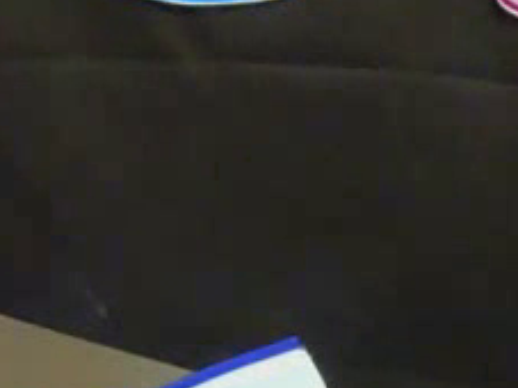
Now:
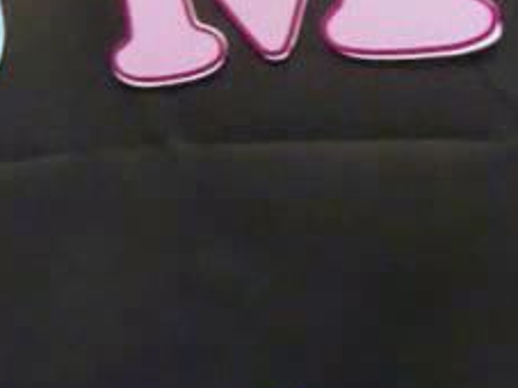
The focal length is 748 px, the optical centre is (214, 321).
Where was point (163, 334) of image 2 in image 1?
[456, 292]
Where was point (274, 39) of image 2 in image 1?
out of view
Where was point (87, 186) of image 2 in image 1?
[427, 114]
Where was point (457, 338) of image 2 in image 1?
out of view
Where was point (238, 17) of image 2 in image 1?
out of view
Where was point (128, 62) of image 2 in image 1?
out of view
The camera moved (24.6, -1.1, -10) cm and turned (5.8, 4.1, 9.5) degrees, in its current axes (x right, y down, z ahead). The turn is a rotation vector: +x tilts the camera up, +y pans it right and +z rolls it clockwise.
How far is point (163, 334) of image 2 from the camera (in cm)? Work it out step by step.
Same point in image 1: (456, 292)
Lens distortion: too large to triangulate
Depth ≈ 84.3 cm
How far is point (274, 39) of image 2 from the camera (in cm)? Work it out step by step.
Same point in image 1: out of view, so can't triangulate
Depth ≈ 63.5 cm
